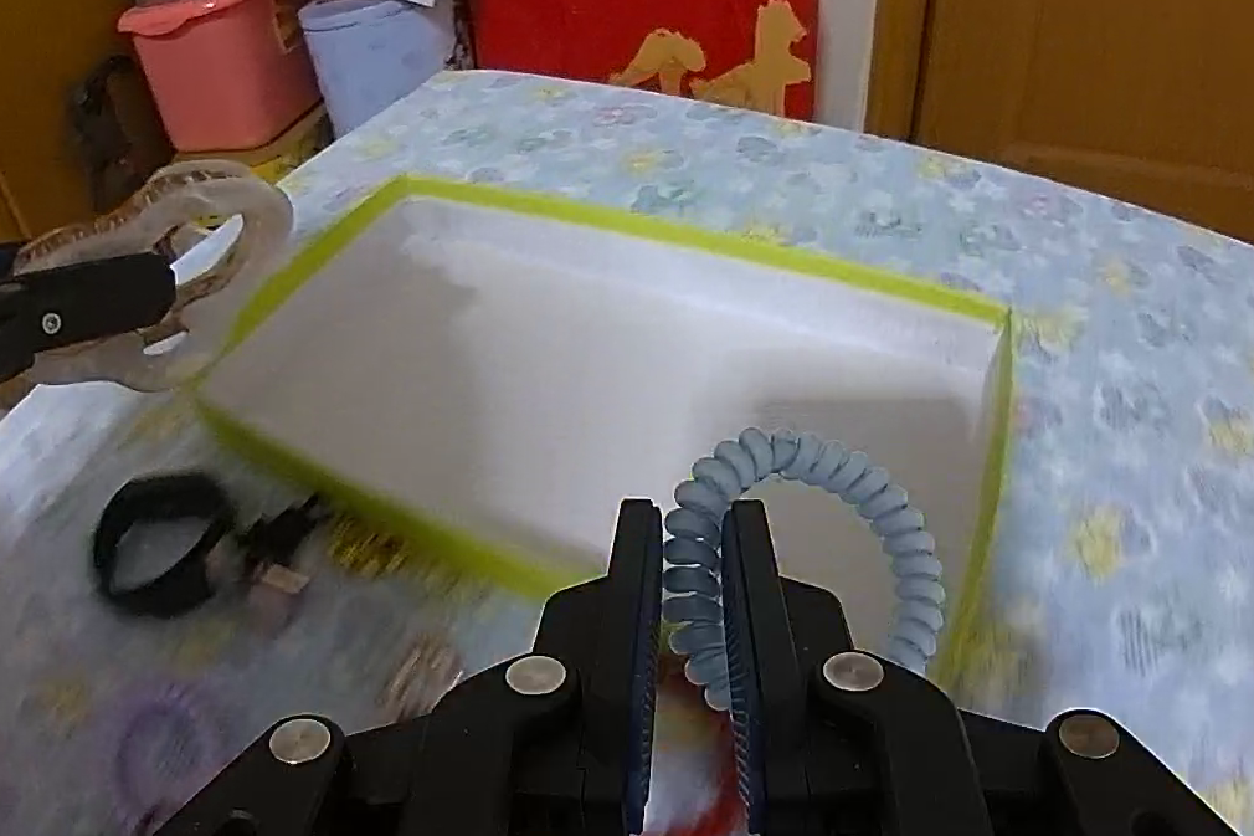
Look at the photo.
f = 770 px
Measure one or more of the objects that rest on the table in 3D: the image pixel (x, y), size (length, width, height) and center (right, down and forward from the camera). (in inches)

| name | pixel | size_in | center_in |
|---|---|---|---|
| black wristband | [188, 584] | [2.6, 1.9, 0.6] | [-6.5, 2.0, 9.2] |

